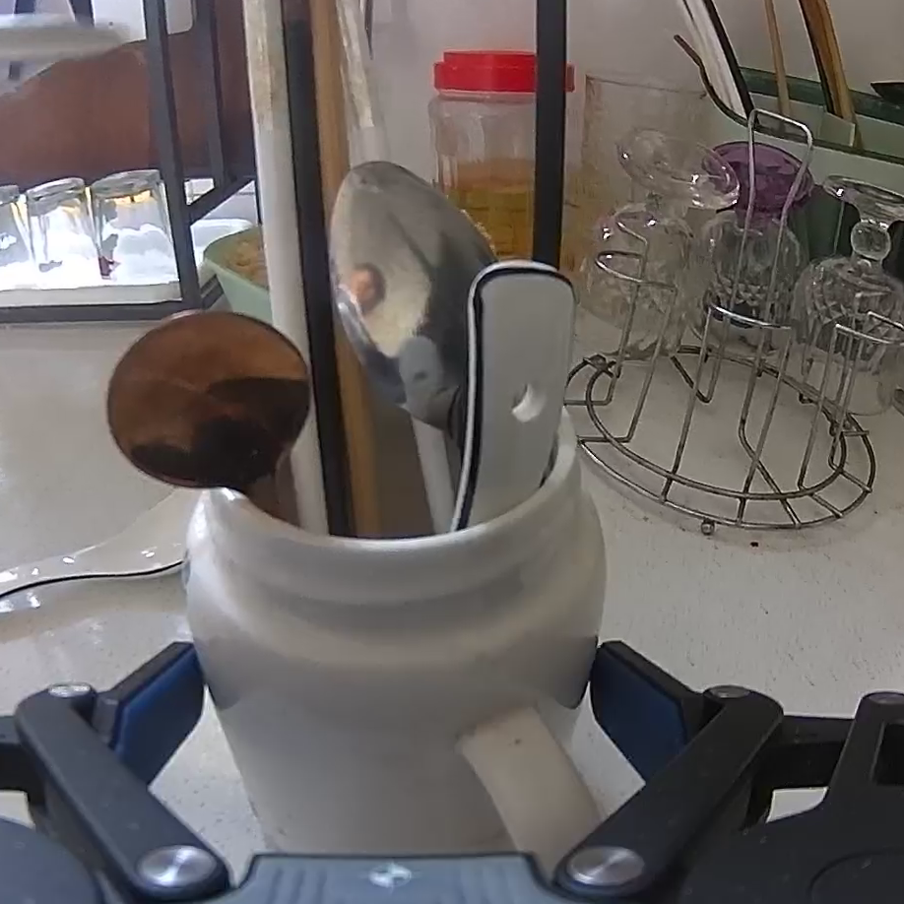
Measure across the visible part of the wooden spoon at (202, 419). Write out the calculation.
Physical size ≈ 2.7 cm
Endpoints: (184, 488), (233, 312)
Apparent size = √((233 - 184)² + (488 - 312)²) = 183 px
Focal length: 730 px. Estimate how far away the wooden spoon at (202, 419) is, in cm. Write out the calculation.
Depth = focal length · physical size / apparent size = 730 · 2.7 / 183 = 10.8 cm
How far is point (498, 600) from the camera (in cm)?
10.3
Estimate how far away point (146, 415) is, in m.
0.105
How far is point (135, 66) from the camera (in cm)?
44.7
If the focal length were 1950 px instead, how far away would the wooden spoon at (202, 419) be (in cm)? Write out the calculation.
Depth = focal length · physical size / apparent size = 1950 · 2.7 / 183 = 28.8 cm
